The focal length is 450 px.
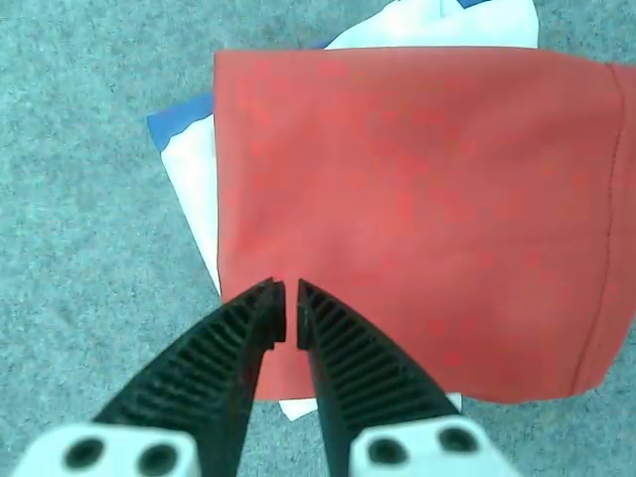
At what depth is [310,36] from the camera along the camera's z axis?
0.224 metres

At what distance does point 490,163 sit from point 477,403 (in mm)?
133

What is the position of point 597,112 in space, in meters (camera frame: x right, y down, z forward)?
(0.126, -0.053, 0.200)

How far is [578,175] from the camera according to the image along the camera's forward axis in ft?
0.677

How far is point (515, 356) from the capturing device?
0.208 metres

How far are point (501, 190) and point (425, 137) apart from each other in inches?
1.60

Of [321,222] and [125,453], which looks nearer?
[125,453]

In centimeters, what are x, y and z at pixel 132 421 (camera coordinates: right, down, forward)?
(-3.3, 3.4, 8.2)

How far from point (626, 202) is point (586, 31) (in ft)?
0.288

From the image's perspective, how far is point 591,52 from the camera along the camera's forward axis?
0.738 feet

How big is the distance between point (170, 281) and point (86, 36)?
0.130m

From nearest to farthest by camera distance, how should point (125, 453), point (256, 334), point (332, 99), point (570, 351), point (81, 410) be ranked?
point (125, 453), point (256, 334), point (332, 99), point (570, 351), point (81, 410)

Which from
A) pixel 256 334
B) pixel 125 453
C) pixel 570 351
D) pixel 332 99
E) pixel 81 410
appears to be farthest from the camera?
pixel 81 410

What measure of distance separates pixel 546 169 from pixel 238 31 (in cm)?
15.9

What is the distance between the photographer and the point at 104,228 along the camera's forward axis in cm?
23.5

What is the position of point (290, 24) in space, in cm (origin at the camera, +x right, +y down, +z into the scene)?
(-1.1, -10.3, 22.4)

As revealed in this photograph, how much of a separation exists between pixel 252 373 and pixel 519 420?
199 mm

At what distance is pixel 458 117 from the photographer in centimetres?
19.5

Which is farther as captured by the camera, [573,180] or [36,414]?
[36,414]

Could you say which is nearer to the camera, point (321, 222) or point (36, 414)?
point (321, 222)

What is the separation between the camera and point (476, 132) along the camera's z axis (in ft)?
0.640

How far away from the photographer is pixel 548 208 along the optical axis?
20.0cm

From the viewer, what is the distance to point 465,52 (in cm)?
19.2
